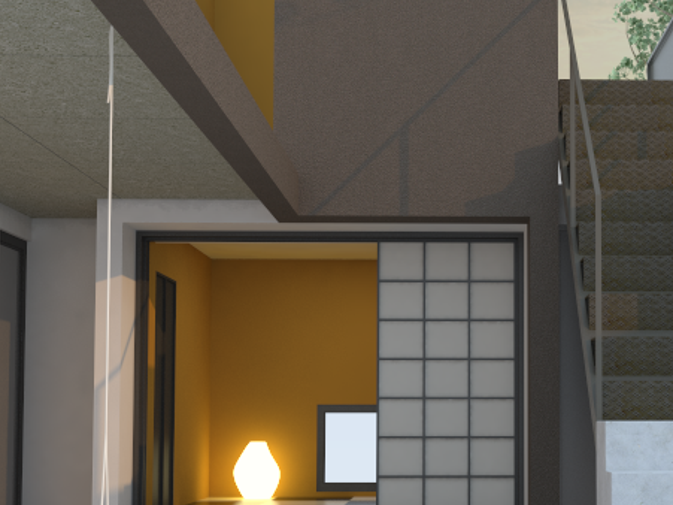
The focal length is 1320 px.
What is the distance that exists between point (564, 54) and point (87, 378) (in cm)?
1312

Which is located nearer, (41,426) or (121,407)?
(121,407)

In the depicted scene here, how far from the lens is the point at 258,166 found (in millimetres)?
6609

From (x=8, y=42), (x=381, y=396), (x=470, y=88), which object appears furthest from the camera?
(x=381, y=396)

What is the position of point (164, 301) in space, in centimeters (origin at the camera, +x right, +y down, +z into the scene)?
(-124, 36, 980)

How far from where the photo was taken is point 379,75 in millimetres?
8213

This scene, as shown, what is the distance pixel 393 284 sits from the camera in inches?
347

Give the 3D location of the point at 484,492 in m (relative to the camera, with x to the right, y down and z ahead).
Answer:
(0.97, 1.58, 8.60)

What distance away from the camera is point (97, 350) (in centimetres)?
846

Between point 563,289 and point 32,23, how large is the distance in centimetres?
446

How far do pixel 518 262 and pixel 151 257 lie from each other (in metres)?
2.56

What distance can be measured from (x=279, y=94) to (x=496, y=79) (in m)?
1.33

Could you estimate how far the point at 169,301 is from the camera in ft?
32.9

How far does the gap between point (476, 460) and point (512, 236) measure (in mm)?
1505

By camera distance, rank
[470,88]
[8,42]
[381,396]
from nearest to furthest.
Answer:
[8,42] → [470,88] → [381,396]

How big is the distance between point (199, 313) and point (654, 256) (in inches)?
198

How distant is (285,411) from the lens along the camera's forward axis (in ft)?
37.6

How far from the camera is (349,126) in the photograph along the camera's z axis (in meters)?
8.18

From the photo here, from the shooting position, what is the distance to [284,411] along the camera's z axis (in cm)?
1147

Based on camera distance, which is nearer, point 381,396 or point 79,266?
point 381,396

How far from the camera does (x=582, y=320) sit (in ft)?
21.5

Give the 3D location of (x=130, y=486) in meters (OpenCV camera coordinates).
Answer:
(-1.33, 1.52, 8.65)
